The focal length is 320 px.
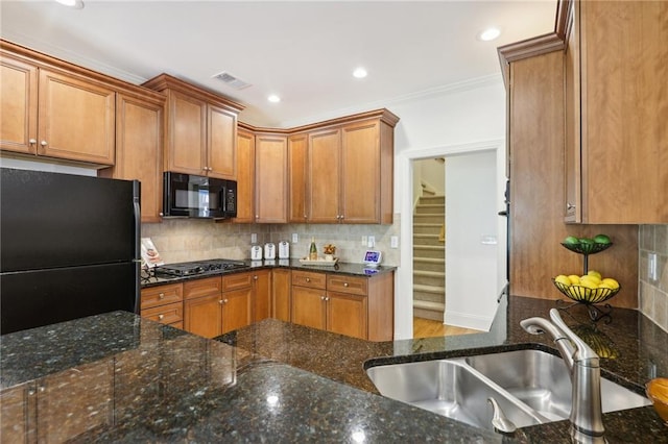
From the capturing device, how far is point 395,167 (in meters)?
3.56

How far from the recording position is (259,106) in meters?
3.79

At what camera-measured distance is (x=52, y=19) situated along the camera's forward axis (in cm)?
214

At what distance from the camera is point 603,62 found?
119 cm

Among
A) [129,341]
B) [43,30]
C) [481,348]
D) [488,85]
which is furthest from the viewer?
[488,85]

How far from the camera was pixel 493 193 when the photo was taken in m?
4.12

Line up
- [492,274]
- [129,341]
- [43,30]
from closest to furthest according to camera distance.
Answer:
[129,341], [43,30], [492,274]

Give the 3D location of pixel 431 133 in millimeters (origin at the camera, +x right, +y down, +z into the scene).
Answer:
(1020, -922, 3350)

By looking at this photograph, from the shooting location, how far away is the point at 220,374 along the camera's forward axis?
0.69m

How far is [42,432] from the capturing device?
0.48m

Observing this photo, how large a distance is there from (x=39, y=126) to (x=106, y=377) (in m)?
2.33

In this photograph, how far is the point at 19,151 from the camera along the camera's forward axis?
2.09 metres

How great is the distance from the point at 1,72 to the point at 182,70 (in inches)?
46.4

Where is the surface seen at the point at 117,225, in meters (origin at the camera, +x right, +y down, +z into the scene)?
(-1.43, 0.02, 2.12)

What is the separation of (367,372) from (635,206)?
1130 millimetres

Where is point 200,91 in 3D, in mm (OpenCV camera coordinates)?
(-1258, -1239, 3029)

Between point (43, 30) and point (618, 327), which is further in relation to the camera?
point (43, 30)

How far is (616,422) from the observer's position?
31.2 inches

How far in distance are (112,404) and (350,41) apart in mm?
2542

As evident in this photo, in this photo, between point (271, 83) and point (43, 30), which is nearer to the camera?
point (43, 30)

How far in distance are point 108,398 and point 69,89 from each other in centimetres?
261

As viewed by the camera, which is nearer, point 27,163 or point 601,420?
point 601,420

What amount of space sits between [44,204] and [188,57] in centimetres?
156
